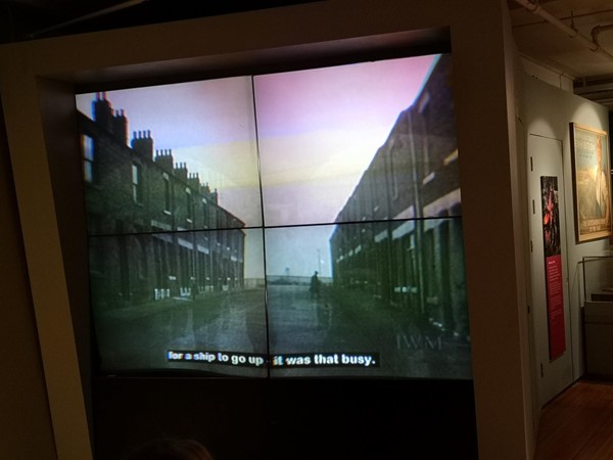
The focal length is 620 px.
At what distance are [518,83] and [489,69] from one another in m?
1.44

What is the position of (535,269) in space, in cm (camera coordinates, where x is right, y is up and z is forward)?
(211, -36, 568)

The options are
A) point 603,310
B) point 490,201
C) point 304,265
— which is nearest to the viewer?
point 490,201

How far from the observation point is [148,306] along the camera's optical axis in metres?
4.87

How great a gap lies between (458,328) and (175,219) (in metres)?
2.27

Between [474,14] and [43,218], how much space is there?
10.9 ft

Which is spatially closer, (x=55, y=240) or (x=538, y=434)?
(x=55, y=240)

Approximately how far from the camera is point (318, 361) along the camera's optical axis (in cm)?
457

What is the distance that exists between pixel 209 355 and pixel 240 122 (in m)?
1.79

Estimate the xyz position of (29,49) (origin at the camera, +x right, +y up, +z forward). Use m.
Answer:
(-2.01, 1.31, 4.48)

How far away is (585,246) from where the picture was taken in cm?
735

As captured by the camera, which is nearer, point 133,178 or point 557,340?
point 133,178

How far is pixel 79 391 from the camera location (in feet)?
15.5

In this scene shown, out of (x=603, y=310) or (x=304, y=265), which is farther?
(x=603, y=310)

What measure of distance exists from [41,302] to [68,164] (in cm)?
107

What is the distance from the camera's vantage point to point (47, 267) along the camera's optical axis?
4594 mm

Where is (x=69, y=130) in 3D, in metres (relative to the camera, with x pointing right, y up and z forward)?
(-1.84, 0.77, 4.79)

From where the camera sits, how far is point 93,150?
16.0ft

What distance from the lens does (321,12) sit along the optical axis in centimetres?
401

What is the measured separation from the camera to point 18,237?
4664mm

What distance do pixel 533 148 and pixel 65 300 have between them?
4372 mm

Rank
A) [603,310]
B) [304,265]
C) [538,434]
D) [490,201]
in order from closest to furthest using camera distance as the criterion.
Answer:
[490,201], [304,265], [538,434], [603,310]

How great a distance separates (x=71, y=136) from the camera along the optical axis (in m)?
4.81
